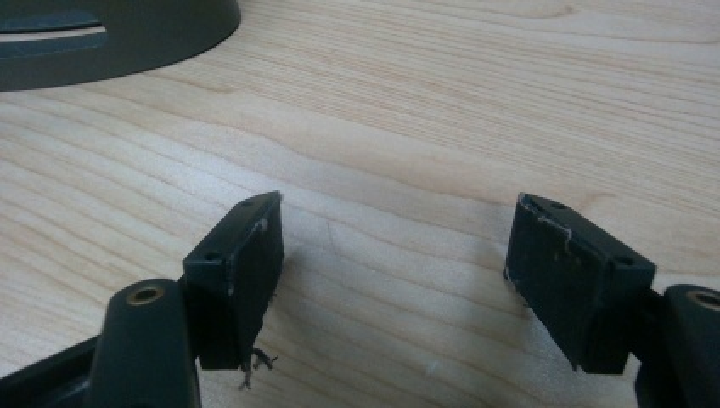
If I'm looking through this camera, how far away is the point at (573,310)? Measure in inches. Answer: 3 inches
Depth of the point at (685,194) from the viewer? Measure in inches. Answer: 5 inches
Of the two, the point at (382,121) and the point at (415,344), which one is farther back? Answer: the point at (382,121)
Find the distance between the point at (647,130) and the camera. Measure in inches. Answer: 5 inches
